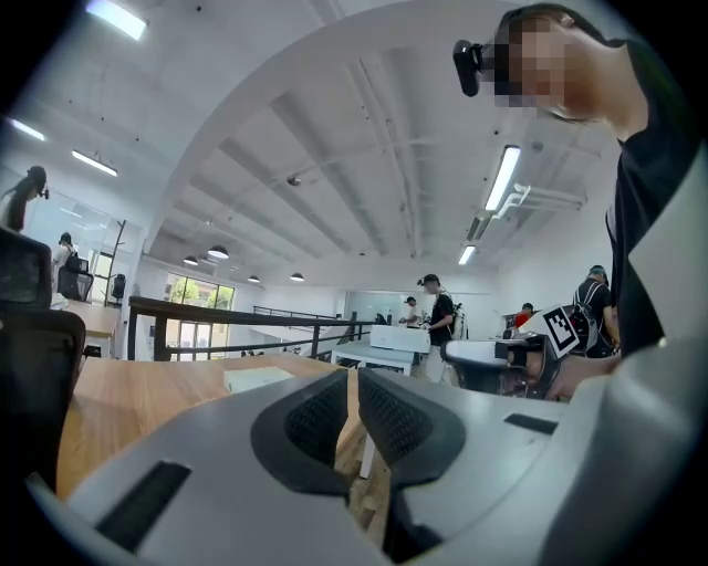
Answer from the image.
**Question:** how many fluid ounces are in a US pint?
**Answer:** There are 16 US fluid ounces in a US pint.

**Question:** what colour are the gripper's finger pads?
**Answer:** black

**Question:** Checking: how far is the box @ (258, 377) from my camera right now in feet? Leave out the unit.
**Answer:** 1.8

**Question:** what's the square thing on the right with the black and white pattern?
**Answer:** It looks like a printed fiducial marker, the kind used for tracking.

**Question:** From this vantage point, how far off is the surface at (299, 230) in feet? Leave out the unit.
**Answer:** 18.1

**Question:** nearer the camera? the surface at (412, 154) or the surface at (305, 199)
**Answer:** surface at (412, 154)

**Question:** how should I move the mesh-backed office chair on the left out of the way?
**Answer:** Hold the backrest and roll or slide it gently.

